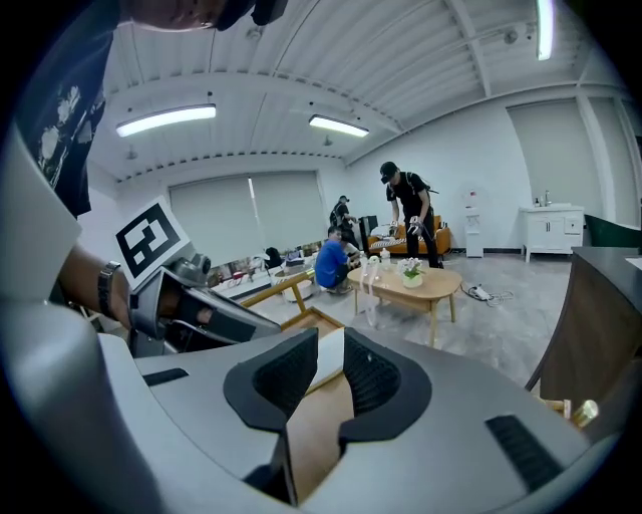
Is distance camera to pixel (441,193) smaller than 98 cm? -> No.
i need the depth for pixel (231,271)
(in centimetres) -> Approx. 293.3 cm.
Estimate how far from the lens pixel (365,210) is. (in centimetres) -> Approx. 404.4 cm.
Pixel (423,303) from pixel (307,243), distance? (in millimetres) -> Approx. 3282 mm.
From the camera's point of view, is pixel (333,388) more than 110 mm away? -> Yes.
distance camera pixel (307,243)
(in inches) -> Approx. 151.2 in.
